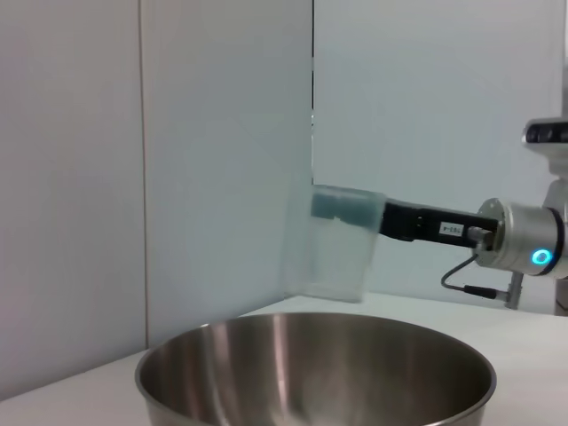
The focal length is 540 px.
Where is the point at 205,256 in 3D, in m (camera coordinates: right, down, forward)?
(-0.100, 0.057, 0.743)

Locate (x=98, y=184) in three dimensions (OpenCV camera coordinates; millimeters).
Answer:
(-196, -34, 596)

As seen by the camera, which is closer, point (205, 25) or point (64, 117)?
point (64, 117)

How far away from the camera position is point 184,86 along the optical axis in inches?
27.52

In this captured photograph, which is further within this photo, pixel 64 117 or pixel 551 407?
pixel 64 117

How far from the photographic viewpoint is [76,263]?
1.894ft

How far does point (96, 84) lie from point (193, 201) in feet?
0.648

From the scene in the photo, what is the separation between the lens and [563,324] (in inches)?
29.12

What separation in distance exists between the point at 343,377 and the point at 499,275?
1.595 ft

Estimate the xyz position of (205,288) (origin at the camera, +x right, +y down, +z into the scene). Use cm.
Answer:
(-10.0, 10.2, 74.6)

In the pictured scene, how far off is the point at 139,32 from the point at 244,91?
7.94 inches

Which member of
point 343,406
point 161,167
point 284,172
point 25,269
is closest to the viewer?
point 343,406

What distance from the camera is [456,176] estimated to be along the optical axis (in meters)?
0.843

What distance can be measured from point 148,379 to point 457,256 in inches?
24.76

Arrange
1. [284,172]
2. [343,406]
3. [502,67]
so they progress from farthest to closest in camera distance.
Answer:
[284,172] > [502,67] > [343,406]

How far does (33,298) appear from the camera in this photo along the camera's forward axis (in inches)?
21.24

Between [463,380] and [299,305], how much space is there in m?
0.508

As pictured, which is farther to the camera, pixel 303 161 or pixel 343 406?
pixel 303 161

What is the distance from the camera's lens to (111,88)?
60.6cm

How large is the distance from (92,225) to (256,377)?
0.906ft

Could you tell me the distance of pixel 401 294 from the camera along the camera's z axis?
35.62 inches

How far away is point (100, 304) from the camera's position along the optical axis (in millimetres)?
604

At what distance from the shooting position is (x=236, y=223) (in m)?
0.797
